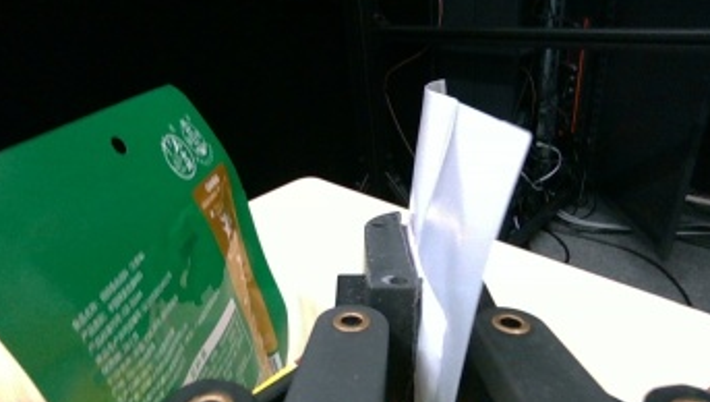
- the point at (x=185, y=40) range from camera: 1007 mm.
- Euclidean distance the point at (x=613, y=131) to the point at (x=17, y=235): 1765 mm.
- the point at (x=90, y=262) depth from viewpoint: 144 mm.
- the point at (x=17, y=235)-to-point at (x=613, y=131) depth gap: 1437 mm.
